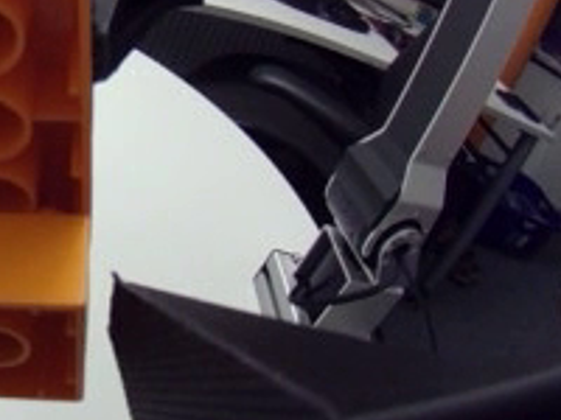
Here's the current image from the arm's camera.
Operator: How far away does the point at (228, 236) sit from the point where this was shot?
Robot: about 62 centimeters
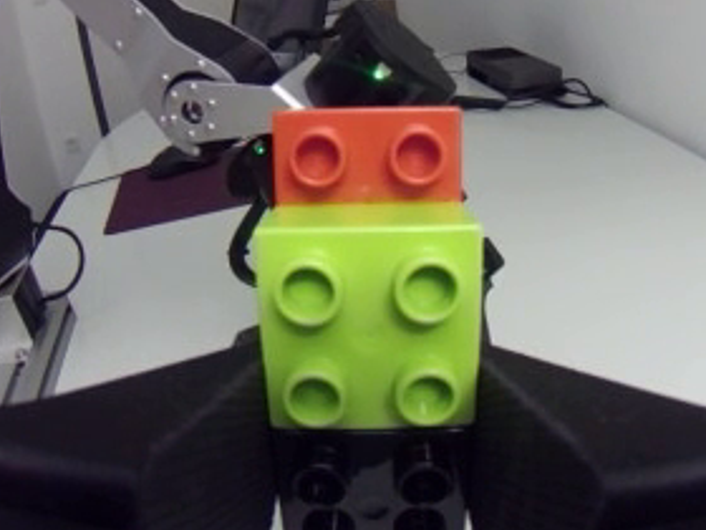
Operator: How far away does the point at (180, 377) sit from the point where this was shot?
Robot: about 7 centimeters
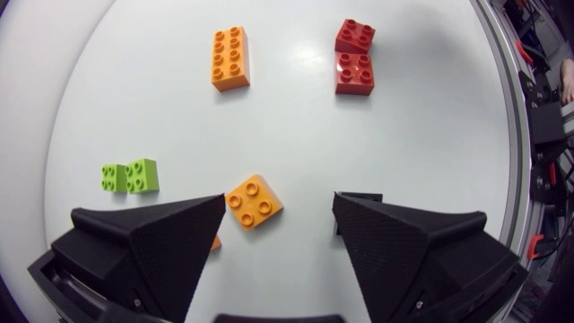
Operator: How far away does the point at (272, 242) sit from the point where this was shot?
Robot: about 15 centimeters
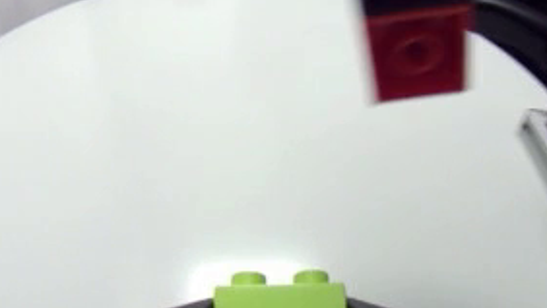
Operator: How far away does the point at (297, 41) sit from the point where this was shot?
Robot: about 63 centimeters
